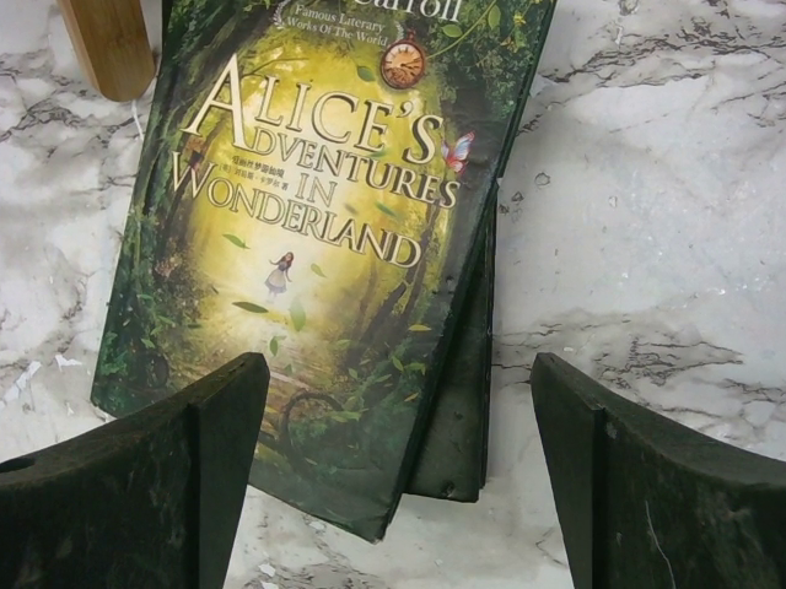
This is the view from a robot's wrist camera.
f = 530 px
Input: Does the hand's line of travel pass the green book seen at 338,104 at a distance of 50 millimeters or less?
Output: Yes
